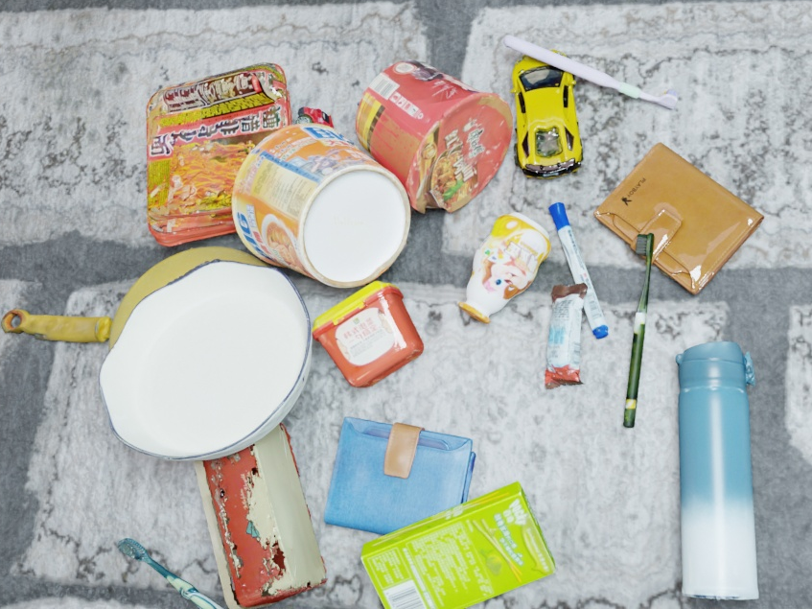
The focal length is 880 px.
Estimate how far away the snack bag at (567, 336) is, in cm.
85.0
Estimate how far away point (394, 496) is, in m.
0.815
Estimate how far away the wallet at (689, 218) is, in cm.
86.5
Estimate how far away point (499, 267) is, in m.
0.833
